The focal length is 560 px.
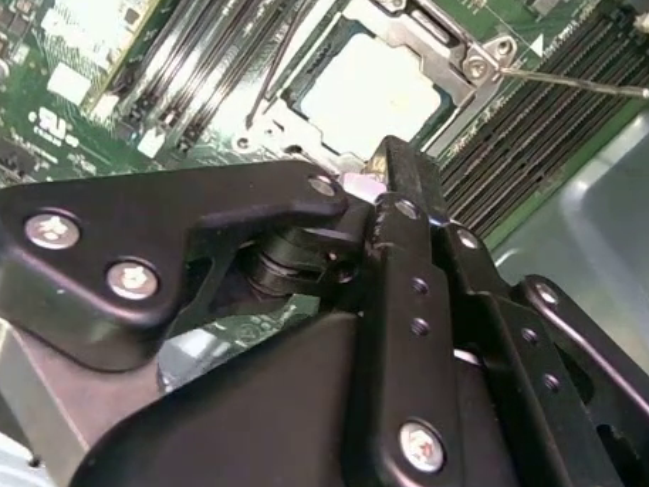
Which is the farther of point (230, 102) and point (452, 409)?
point (230, 102)

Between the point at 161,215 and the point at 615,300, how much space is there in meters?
0.165

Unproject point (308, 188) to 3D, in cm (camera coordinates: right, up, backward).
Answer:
(-0.3, 1.1, -11.0)

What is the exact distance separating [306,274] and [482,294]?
1.34 inches

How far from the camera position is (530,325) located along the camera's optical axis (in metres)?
0.096

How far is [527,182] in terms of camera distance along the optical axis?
23.8 cm

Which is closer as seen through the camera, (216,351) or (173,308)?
(173,308)

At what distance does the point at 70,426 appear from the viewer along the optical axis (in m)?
0.065

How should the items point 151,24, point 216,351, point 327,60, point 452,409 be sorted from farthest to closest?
point 216,351
point 327,60
point 151,24
point 452,409

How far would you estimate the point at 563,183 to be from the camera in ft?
0.789

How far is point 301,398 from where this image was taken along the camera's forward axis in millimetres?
72

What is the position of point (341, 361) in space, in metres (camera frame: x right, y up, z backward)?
(0.002, -0.016, -0.080)

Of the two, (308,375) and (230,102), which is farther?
(230,102)

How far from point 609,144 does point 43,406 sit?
0.760ft

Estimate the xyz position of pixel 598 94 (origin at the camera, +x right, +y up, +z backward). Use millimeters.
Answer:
(110, 60, -215)

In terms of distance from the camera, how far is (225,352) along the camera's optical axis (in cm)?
32.0

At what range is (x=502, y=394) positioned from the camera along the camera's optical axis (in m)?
0.085

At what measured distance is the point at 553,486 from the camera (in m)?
0.068

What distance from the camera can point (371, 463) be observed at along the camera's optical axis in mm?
61

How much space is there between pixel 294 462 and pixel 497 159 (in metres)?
0.194

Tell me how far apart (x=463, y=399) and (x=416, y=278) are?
0.068 ft

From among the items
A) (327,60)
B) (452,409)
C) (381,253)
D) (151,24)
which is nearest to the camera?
(452,409)

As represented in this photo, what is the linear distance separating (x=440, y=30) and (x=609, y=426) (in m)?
0.153
